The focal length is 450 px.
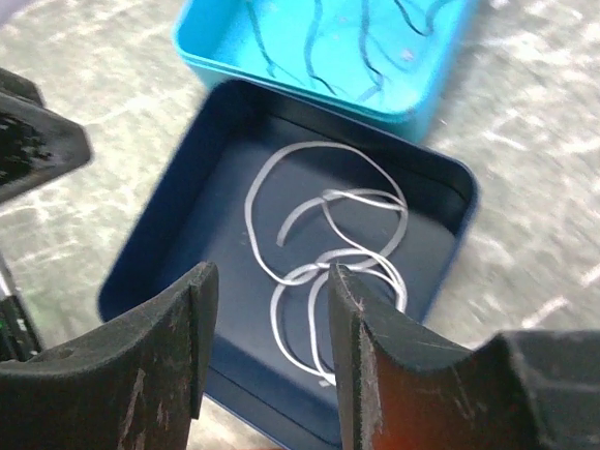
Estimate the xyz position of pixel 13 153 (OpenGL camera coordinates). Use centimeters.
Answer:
(-7.8, 1.9, -11.9)

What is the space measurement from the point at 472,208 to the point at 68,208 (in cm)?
31.5

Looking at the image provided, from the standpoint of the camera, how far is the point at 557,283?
278 mm

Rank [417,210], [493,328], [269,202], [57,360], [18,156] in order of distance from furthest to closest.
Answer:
[269,202] > [417,210] > [493,328] > [18,156] > [57,360]

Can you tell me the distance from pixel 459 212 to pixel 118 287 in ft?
0.751

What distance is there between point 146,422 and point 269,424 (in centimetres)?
20.2

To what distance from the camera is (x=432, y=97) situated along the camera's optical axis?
293 millimetres

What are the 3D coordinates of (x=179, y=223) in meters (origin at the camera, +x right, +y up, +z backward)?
(-0.090, 0.001, -0.333)

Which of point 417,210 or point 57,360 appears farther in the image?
point 417,210

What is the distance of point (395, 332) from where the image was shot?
8.6 centimetres

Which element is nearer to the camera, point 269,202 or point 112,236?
point 269,202

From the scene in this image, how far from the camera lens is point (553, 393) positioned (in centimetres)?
3.2

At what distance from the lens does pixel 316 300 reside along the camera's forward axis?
0.307 meters

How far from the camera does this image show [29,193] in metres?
0.385

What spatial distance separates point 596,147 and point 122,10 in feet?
1.316

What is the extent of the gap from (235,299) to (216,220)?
0.061 m

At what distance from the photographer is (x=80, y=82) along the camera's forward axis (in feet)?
1.307

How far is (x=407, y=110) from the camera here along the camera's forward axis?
261 millimetres

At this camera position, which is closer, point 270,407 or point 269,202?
point 270,407

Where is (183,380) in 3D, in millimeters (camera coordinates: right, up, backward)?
(-27, -36, -103)

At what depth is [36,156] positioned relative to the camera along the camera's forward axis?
0.124 metres

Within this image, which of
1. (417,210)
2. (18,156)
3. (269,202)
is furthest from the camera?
(269,202)

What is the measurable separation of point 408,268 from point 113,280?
0.192 metres
